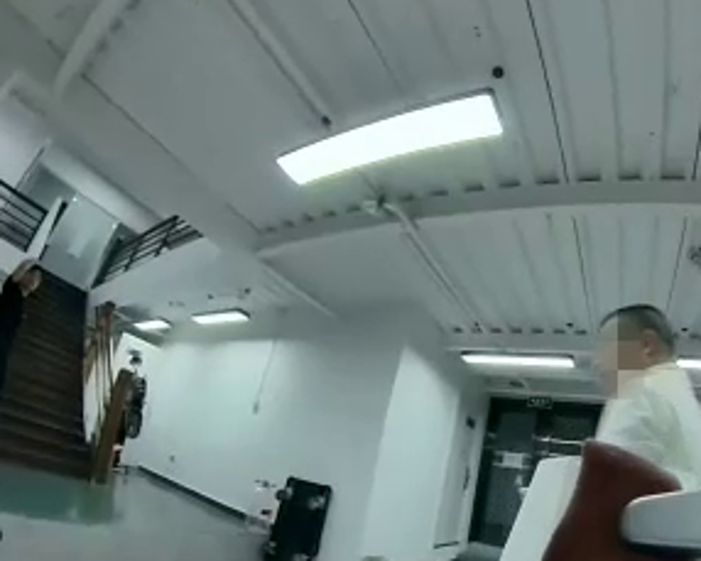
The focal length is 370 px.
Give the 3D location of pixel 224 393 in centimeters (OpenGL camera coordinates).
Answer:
(-159.9, -127.8, -472.8)

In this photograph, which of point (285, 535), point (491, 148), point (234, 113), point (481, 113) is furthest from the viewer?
point (285, 535)

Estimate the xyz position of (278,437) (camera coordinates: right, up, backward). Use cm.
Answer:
(-83.2, -155.6, -387.2)

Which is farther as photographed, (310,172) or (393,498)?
(393,498)

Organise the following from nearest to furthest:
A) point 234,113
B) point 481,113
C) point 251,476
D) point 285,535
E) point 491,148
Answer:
point 481,113 < point 491,148 < point 234,113 < point 285,535 < point 251,476

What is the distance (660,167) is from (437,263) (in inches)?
73.24

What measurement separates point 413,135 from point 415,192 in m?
0.90

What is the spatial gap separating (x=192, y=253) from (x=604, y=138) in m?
3.94

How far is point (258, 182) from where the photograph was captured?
3.03 m

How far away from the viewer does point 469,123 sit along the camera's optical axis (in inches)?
60.43

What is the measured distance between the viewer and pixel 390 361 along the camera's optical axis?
140.03 inches

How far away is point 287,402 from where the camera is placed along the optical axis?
158.67 inches

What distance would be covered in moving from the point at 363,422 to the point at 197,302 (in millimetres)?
3082

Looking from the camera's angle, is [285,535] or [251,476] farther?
[251,476]

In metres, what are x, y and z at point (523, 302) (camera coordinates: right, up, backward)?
(1.521, -0.143, -3.160)

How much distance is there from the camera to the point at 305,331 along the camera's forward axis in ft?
14.54

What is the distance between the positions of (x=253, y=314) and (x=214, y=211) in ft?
6.82

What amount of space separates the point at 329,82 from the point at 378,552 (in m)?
3.53

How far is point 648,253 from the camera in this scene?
2065mm

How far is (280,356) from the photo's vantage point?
14.609ft

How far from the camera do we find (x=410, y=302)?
3827mm

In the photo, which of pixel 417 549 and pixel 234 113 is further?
pixel 417 549

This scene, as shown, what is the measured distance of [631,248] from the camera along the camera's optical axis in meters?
2.11
